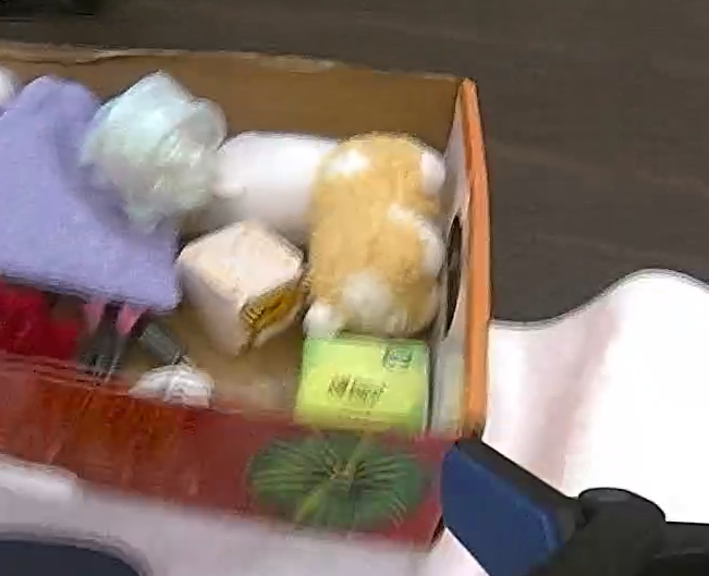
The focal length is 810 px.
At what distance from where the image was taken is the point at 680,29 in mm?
658

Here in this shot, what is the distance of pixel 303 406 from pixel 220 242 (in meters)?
0.085

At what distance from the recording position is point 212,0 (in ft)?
2.022

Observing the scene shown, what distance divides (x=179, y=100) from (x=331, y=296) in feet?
0.334

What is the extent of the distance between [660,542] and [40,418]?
8.08 inches

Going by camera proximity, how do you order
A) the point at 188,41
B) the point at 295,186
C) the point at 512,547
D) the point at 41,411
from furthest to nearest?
1. the point at 188,41
2. the point at 295,186
3. the point at 41,411
4. the point at 512,547

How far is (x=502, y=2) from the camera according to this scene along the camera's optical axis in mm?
658

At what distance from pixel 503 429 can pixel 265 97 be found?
20.3 cm

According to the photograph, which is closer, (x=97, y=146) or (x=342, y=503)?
(x=342, y=503)

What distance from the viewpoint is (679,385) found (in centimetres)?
32.0

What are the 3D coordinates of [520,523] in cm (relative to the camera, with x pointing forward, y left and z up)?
(10.7, -2.3, -3.2)

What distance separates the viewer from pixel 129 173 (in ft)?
1.033

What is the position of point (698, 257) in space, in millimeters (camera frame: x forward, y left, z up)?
(417, -190, 15)

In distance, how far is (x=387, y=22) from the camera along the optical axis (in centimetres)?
60.6

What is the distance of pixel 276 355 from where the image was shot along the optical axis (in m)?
0.329

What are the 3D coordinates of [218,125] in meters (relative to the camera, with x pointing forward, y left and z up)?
(0.332, 0.056, 0.068)

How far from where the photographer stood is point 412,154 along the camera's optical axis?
0.351m

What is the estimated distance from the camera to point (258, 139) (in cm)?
36.8

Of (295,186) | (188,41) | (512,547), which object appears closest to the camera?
(512,547)

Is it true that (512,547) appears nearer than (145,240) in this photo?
Yes

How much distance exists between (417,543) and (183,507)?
81 millimetres

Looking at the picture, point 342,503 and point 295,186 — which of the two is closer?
point 342,503

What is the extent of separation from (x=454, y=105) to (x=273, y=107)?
0.091 m
